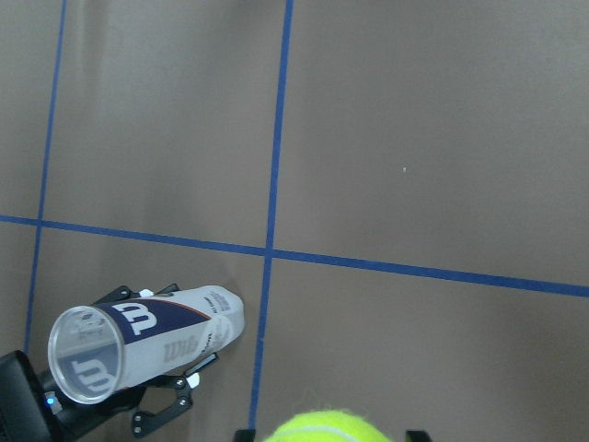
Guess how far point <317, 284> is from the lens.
48.6 centimeters from the camera.
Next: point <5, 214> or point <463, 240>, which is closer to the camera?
Point <463, 240> sits closer.
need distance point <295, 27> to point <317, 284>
The distance is about 31.0 centimeters.
